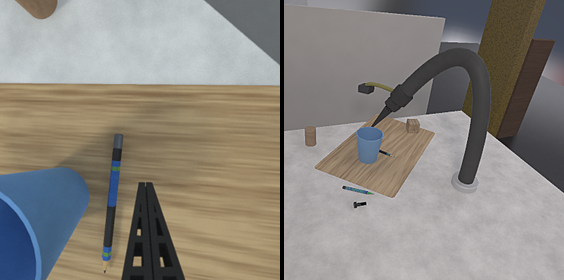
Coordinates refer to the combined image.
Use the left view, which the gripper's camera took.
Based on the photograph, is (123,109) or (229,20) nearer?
(123,109)

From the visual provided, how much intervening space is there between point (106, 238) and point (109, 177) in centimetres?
6.2

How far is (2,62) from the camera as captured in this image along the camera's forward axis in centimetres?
20.0

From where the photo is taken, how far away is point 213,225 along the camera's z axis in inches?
7.28

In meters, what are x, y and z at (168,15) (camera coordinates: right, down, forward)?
(0.027, -0.119, 0.180)

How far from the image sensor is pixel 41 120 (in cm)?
19.7

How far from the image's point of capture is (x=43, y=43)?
19.4 cm

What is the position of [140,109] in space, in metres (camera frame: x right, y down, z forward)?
(0.000, -0.030, 0.186)

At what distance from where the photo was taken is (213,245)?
7.32 inches

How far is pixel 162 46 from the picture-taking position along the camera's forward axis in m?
0.182

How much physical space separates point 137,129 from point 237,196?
4.55 inches

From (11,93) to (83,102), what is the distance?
84 mm

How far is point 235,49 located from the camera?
17.6cm

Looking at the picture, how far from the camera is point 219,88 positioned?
0.177 m

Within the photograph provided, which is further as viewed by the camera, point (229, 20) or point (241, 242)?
point (229, 20)

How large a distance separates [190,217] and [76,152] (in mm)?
134
